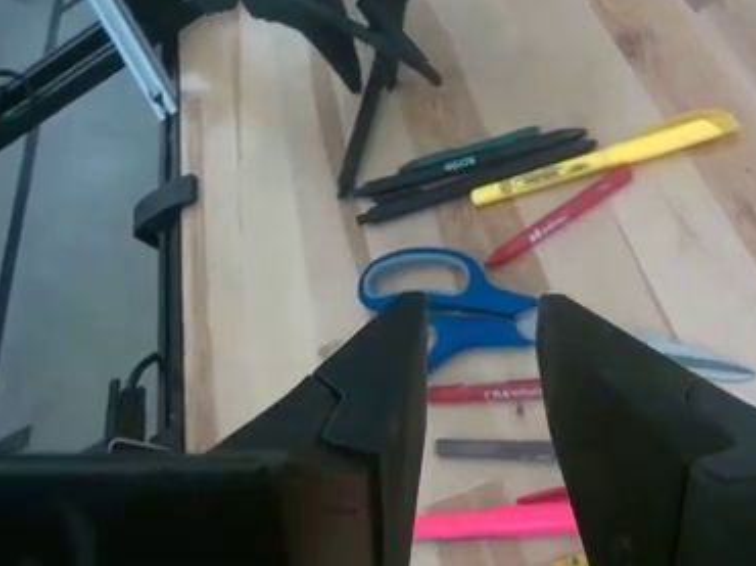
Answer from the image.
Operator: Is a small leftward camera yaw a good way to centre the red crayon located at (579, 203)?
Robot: no
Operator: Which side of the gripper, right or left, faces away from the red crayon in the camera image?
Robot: left
